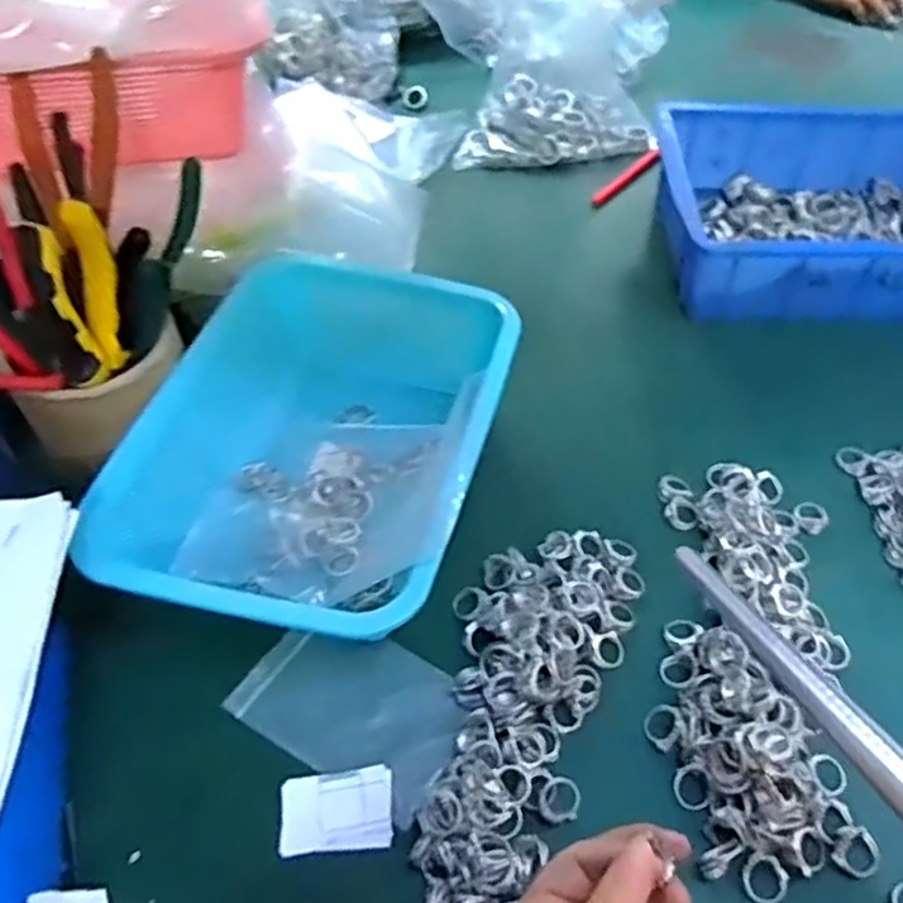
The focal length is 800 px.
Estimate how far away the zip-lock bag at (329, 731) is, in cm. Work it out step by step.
Endpoints: (269, 651), (444, 765)
Real size: about 11.6 cm
Apparent size = sqrt((444 - 269)^2 + (765 - 651)^2) = 209 px
Depth = focal length * real size / apparent size = 800 * 11.6 / 209 = 44.4 cm
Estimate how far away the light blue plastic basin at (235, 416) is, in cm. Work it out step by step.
Endpoints: (353, 267), (235, 617)
Real size: about 23.8 cm
Apparent size = sqrt((353 - 235)^2 + (617 - 267)^2) = 369 px
Depth = focal length * real size / apparent size = 800 * 23.8 / 369 = 51.6 cm
